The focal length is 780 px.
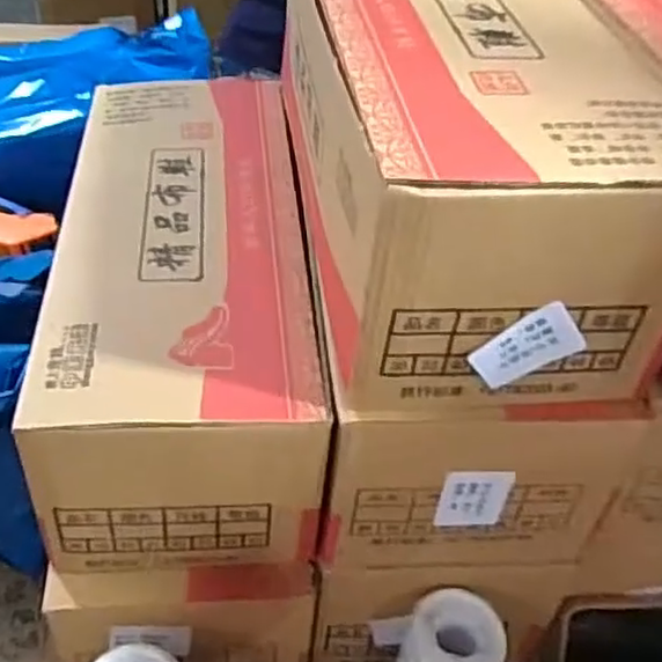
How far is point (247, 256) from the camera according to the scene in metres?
0.39

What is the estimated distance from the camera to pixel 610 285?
0.30m

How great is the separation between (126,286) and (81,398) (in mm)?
70

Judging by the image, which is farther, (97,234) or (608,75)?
(97,234)

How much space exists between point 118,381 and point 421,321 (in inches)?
5.06

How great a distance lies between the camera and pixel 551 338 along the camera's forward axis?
0.31 meters

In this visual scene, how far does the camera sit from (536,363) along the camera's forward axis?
316mm

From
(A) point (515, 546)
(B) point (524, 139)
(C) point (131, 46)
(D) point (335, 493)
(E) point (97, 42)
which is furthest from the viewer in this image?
(E) point (97, 42)

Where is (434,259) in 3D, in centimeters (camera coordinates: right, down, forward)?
(3.5, -2.5, 27.2)

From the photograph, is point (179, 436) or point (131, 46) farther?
point (131, 46)

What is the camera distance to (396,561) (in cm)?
40.1

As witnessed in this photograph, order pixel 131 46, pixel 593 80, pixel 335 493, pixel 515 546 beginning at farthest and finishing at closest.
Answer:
pixel 131 46 > pixel 515 546 > pixel 335 493 > pixel 593 80

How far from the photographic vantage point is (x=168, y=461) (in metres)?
0.33

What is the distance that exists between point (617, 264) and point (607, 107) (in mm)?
60

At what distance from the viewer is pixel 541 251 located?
0.28 metres

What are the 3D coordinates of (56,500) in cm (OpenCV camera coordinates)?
(-12.1, 7.4, 34.1)

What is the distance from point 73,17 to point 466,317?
198.3 cm

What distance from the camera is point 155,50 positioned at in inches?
28.62

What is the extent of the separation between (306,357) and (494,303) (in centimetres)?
9.1

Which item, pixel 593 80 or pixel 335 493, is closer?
pixel 593 80

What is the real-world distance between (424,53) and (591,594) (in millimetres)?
299

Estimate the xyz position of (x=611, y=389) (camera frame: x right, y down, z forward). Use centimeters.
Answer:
(11.3, 2.2, 33.5)

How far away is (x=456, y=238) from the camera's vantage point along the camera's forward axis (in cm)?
26.6
